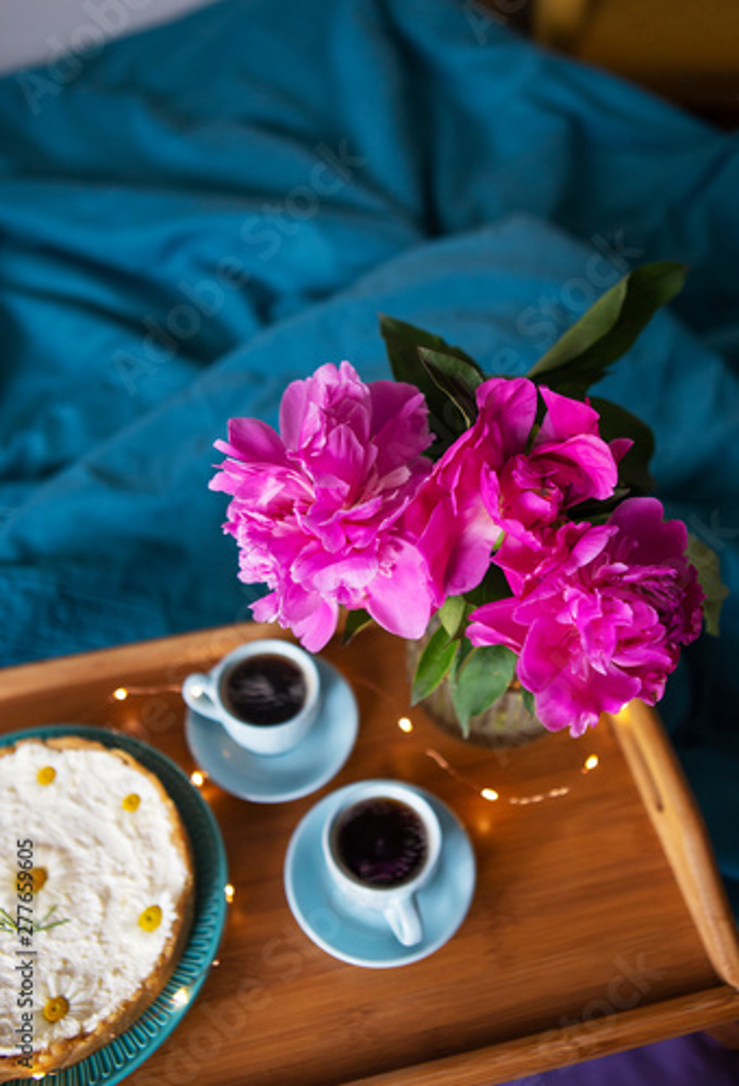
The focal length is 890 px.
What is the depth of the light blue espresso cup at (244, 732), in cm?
68.6
